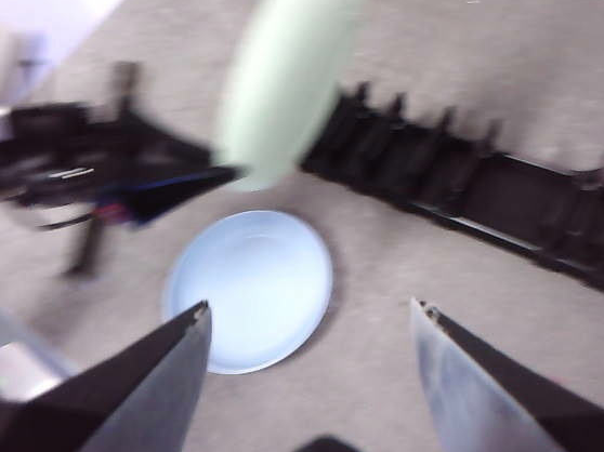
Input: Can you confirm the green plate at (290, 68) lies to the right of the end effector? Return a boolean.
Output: False
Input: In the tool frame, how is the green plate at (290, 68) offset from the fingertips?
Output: Left by 0.9 inches, then up by 1.7 inches, then forward by 11.2 inches
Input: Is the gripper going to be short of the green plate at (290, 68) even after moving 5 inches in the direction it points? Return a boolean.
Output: True
